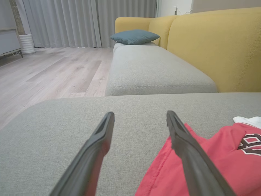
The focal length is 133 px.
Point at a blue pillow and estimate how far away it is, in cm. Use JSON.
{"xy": [134, 37], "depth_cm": 155.8}
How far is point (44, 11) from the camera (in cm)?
291.2
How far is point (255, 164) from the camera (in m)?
0.156
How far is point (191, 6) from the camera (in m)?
1.566
